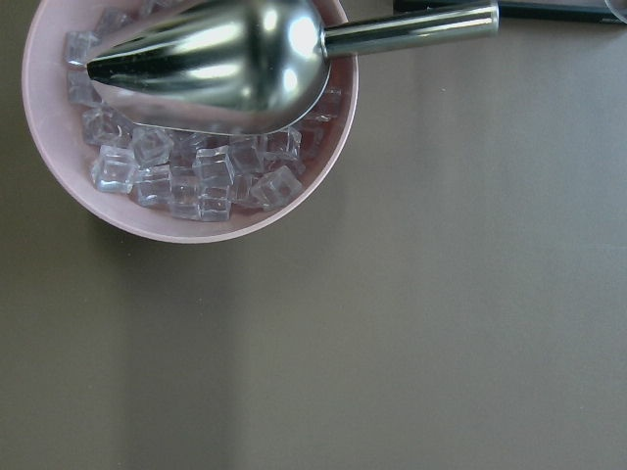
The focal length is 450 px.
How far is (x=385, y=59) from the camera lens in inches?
14.55

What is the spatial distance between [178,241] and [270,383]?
0.154 metres

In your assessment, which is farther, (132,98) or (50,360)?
(50,360)

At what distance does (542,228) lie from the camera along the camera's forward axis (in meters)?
0.369

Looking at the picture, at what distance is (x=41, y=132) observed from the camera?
26.7cm

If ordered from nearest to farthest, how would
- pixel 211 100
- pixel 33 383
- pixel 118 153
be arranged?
pixel 211 100 < pixel 118 153 < pixel 33 383

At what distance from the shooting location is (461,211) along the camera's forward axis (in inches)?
14.48

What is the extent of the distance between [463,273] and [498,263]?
0.029 metres

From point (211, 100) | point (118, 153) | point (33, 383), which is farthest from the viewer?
point (33, 383)

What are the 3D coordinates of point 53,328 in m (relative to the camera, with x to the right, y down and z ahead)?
(-0.206, 0.075, 0.356)

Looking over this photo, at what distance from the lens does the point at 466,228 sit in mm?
368

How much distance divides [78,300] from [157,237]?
139mm

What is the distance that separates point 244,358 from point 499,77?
0.308 metres

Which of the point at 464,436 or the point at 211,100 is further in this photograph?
the point at 464,436

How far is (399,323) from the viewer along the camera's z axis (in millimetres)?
364

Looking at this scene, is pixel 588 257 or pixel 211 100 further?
pixel 588 257

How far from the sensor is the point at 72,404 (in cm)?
35.4

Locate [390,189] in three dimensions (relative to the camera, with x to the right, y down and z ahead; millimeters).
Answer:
(61, -36, 367)

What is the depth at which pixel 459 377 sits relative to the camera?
1.195 ft

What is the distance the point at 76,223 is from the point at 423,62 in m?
0.308

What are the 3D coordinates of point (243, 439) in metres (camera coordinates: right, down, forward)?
(-0.056, 0.163, 0.358)

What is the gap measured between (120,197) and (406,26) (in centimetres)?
20.8

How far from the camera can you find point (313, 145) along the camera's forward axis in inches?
12.37
